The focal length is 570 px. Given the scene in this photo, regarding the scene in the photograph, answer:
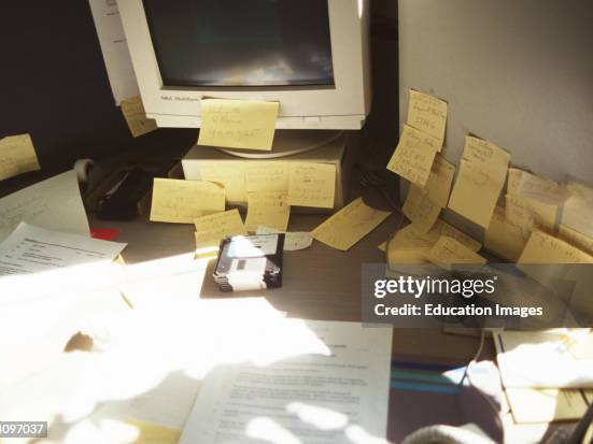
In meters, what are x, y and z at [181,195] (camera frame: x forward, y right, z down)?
(1.17, -0.23, -0.05)

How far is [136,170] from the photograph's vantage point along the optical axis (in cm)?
129

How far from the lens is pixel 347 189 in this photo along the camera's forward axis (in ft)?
3.86

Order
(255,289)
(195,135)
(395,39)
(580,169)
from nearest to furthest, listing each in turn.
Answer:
1. (580,169)
2. (255,289)
3. (395,39)
4. (195,135)

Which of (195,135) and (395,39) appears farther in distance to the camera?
(195,135)

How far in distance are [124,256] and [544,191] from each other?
2.46ft

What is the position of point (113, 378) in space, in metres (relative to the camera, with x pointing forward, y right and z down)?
(0.84, -0.27, 0.23)

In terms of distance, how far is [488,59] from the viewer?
82 cm

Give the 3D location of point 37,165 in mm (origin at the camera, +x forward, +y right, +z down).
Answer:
(1279, -576, -127)

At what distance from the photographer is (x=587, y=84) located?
28.1 inches

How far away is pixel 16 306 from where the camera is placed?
98 cm

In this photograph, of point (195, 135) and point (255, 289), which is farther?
point (195, 135)

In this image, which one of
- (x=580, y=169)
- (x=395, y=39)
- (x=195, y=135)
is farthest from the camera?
(x=195, y=135)

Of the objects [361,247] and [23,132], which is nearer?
[361,247]

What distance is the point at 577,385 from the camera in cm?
74

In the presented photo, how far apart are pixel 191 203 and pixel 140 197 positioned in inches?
4.9

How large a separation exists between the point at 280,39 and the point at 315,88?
11 centimetres

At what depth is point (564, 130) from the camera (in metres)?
0.77

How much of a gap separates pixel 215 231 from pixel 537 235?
1.92 ft

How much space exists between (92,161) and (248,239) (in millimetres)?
474

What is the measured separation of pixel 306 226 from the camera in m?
1.13

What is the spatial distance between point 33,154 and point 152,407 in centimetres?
73

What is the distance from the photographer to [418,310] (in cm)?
90
